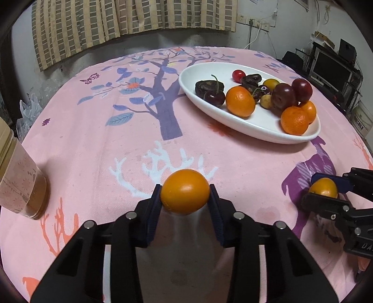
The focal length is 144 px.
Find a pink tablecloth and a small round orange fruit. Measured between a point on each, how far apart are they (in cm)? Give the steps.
Pink tablecloth: at (93, 145), depth ≈ 15.5 cm
Small round orange fruit: at (185, 194), depth ≈ 9.5 cm
Offset across the image ≈ 12.2 cm
Depth offset = 15.5 - 9.5 = 6.0 cm
Total distance = √(offset across the image² + depth offset²) = √(12.2² + 6.0²) = 13.6 cm
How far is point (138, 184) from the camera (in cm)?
12.6
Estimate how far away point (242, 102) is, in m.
0.157
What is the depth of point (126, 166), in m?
0.138
